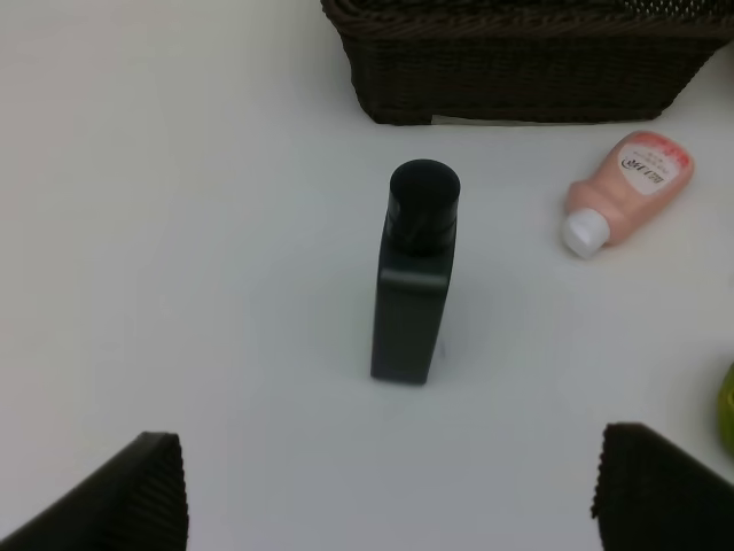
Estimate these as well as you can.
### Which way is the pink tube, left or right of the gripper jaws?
right

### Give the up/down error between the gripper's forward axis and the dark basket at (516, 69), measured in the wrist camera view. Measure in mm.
20 up

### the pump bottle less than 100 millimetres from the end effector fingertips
no

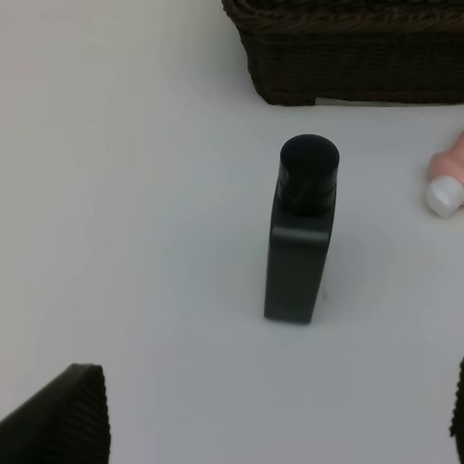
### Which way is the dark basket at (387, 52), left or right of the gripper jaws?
right

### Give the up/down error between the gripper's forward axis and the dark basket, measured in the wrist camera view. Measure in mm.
25 up

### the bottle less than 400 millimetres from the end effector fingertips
yes

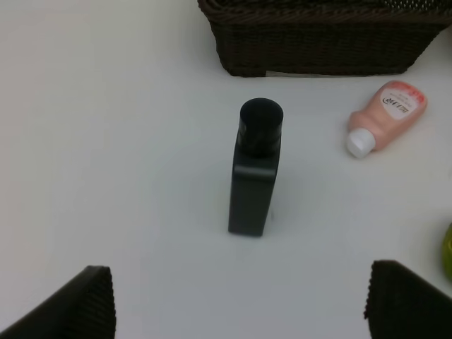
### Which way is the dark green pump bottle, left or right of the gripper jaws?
right

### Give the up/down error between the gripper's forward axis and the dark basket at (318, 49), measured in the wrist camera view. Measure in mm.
12 up

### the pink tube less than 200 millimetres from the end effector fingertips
no

